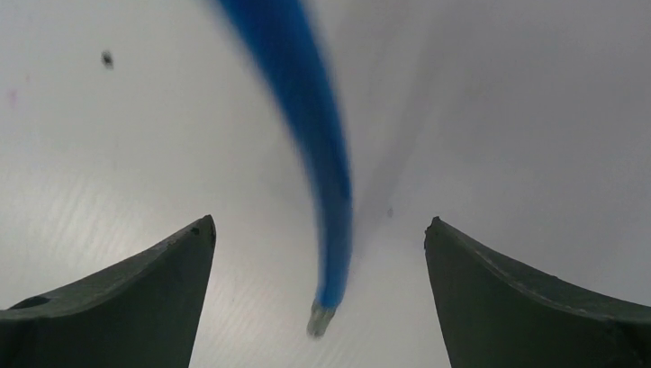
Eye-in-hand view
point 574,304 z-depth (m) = 0.073
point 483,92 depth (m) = 0.179
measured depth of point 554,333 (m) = 0.068
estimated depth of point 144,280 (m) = 0.090
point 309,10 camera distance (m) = 0.172
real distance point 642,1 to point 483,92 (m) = 0.081
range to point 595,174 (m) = 0.186
